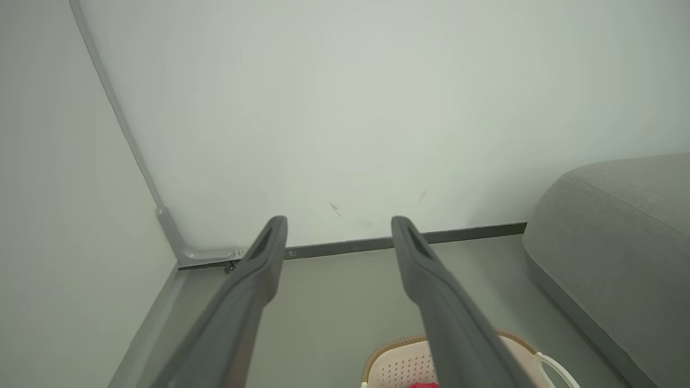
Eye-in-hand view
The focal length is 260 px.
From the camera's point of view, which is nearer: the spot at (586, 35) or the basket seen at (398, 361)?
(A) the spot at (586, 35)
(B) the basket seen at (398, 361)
(B)

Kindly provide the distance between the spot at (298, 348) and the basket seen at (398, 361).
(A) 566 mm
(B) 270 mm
(B)

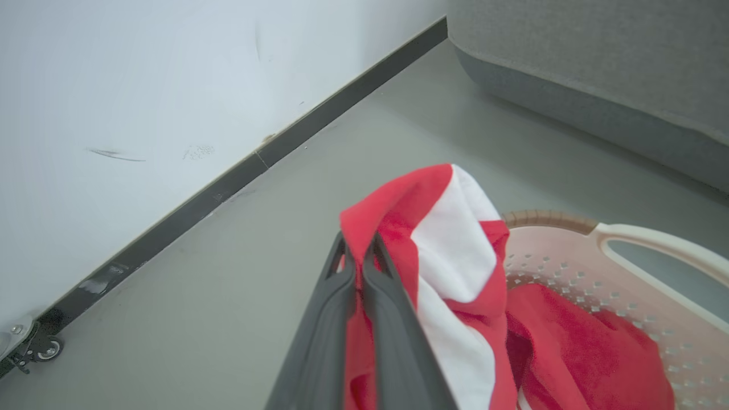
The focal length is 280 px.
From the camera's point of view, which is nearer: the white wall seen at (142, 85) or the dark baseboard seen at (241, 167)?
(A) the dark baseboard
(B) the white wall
(B)

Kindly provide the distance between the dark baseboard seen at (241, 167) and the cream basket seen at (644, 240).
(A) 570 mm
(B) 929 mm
(A)

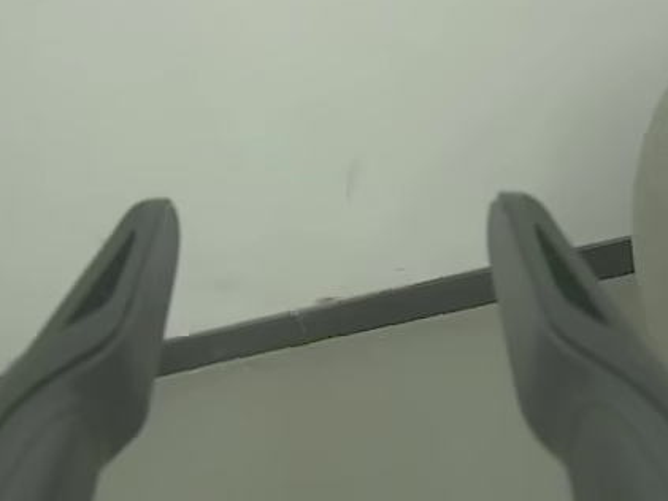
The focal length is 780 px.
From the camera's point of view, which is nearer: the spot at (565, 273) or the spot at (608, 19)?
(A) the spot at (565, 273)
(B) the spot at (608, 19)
(A)

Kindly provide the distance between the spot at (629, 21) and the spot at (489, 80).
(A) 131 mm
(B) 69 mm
(A)

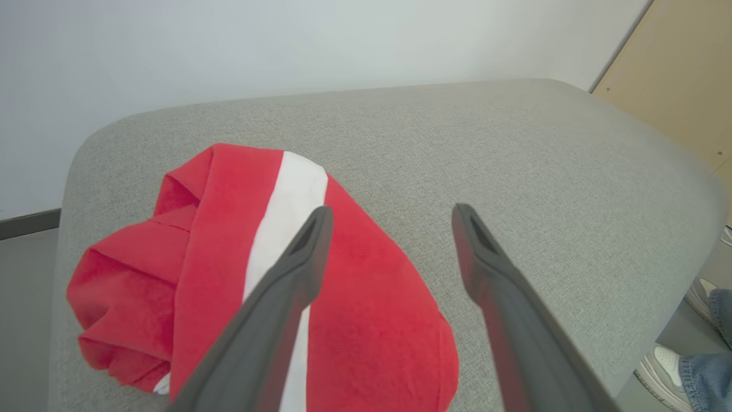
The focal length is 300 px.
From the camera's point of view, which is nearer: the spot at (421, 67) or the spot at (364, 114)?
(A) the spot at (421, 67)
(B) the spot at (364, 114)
(B)

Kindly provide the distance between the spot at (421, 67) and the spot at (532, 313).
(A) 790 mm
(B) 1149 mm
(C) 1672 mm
(A)

